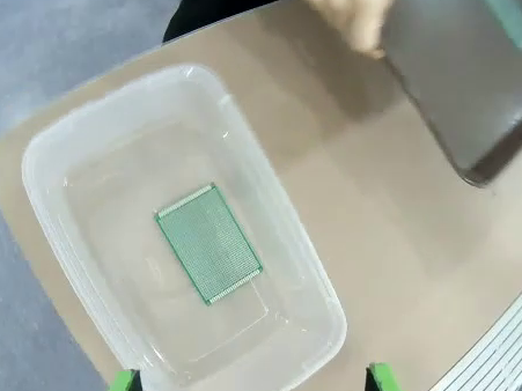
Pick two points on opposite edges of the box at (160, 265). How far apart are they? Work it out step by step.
Real span ≈ 21.2 cm
Edges: (84, 307), (287, 197)
Apparent span = √((287 - 84)² + (307 - 197)²) = 231 px
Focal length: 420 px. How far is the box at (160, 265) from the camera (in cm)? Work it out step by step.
Depth = focal length × real span / apparent span = 420 × 21.2 / 231 = 38.5 cm
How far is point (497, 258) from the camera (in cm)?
61.2
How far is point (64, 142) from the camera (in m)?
0.362
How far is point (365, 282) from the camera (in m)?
0.535
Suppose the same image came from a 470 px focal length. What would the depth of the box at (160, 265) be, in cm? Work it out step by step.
Depth = focal length × real span / apparent span = 470 × 21.2 / 231 = 43.1 cm
